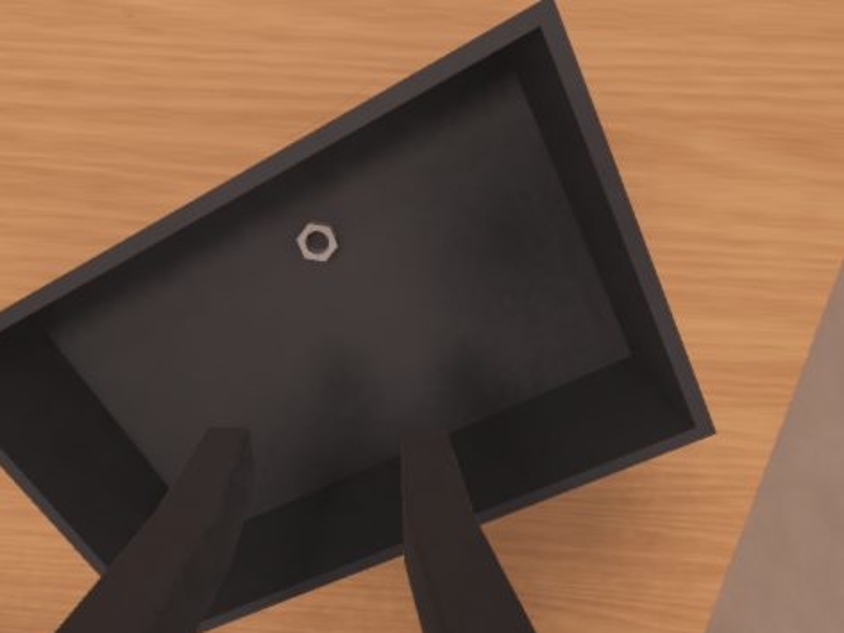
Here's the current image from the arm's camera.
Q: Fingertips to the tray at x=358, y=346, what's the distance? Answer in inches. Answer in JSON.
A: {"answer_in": 2.9}
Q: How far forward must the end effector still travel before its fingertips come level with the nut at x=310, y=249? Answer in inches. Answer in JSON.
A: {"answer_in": 2.7}
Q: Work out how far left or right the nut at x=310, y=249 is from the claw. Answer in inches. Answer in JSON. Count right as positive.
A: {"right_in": -0.4}
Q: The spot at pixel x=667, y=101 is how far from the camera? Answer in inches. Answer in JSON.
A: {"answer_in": 5.8}
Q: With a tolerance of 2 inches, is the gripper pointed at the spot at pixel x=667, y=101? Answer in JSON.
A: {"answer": false}
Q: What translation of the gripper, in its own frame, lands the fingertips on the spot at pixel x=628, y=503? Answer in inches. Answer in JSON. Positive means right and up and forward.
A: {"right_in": 3.7, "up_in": -2.9, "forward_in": 2.7}
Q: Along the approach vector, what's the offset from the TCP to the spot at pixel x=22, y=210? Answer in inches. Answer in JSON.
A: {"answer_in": 3.1}
